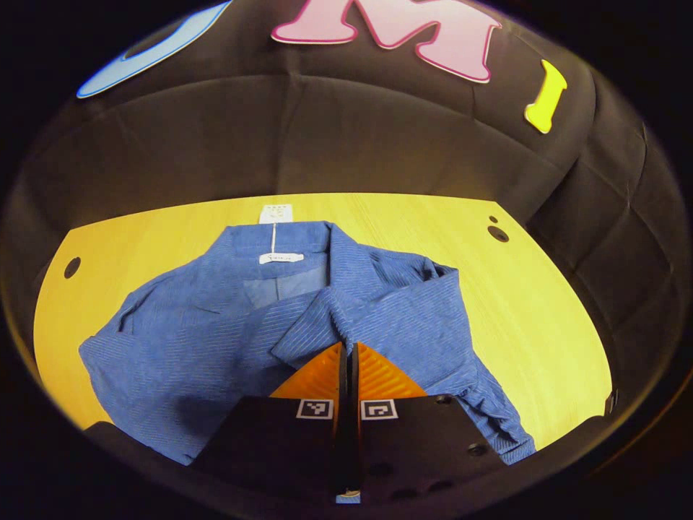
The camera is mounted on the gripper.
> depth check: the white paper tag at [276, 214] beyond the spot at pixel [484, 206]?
No
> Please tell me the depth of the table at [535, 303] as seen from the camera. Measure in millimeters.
293
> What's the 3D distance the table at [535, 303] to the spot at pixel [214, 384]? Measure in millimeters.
466
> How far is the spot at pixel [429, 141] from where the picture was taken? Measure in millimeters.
339
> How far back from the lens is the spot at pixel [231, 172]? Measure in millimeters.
301
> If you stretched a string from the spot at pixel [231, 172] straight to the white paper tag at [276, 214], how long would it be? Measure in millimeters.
109
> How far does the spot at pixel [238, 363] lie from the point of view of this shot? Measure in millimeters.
168
